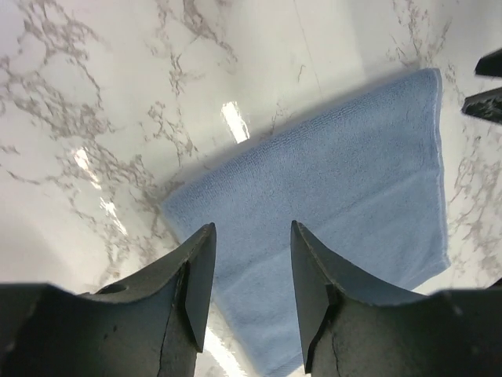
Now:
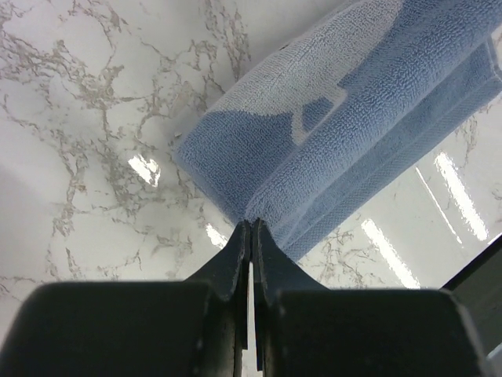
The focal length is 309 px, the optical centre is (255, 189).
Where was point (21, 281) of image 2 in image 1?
hidden
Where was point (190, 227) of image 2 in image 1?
hidden
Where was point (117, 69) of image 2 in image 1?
[178, 184]
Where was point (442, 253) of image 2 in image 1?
hidden
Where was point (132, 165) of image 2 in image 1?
hidden
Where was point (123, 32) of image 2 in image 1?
[192, 157]
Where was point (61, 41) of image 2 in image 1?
[139, 155]
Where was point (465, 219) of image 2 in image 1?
hidden
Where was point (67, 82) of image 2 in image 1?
[133, 188]
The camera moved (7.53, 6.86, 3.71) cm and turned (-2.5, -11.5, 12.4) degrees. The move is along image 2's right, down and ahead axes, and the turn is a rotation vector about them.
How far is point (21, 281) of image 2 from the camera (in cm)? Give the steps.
Match in image 1: hidden, so can't triangulate
Estimated depth ≈ 21.2 cm
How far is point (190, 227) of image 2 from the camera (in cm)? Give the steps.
Match in image 1: hidden, so can't triangulate
Estimated depth ≈ 23.0 cm
